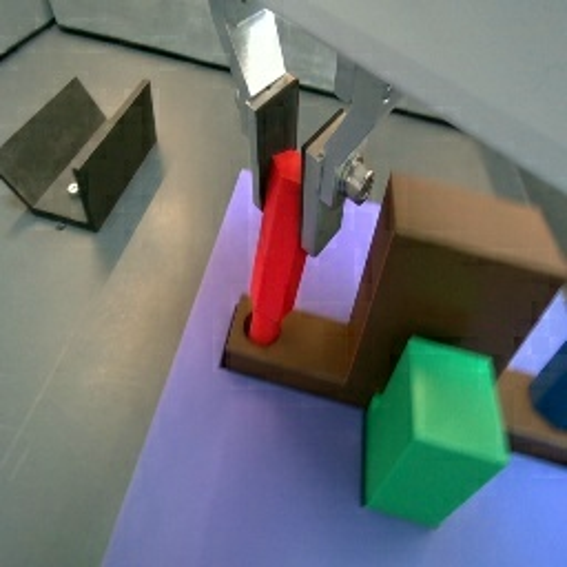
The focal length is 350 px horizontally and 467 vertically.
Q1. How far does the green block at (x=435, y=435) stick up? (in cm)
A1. 10.8 centimetres

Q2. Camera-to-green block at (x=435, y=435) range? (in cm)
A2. 11.0 centimetres

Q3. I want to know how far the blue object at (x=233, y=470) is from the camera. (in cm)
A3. 15.1 centimetres

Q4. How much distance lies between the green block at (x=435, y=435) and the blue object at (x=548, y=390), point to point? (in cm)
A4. 9.4 centimetres

